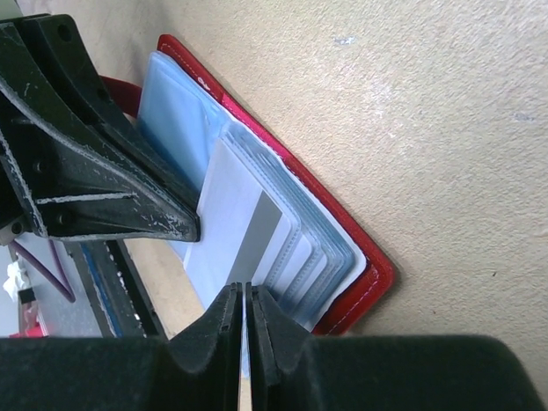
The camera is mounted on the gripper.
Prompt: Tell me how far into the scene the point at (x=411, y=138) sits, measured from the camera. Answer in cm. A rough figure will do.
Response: 11 cm

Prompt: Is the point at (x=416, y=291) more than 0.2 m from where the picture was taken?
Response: No

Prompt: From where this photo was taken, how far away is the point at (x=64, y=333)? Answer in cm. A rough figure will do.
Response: 56 cm

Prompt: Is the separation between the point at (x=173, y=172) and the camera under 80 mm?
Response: No

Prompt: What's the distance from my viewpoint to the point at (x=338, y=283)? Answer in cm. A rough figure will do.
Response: 13 cm

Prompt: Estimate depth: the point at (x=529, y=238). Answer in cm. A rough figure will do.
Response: 9 cm

